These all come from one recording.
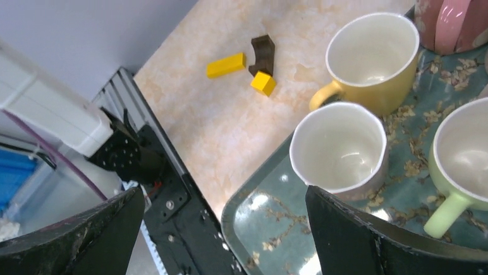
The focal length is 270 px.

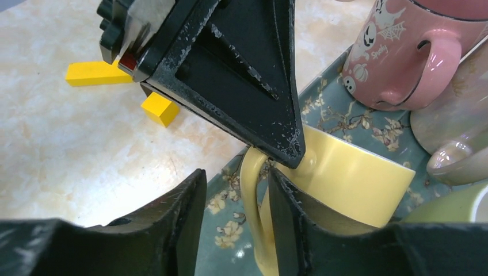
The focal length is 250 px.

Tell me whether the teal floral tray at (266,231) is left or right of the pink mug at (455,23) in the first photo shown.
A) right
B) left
B) left
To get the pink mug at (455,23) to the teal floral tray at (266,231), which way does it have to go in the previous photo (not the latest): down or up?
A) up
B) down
B) down
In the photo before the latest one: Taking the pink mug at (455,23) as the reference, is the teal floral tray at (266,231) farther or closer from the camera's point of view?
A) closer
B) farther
B) farther
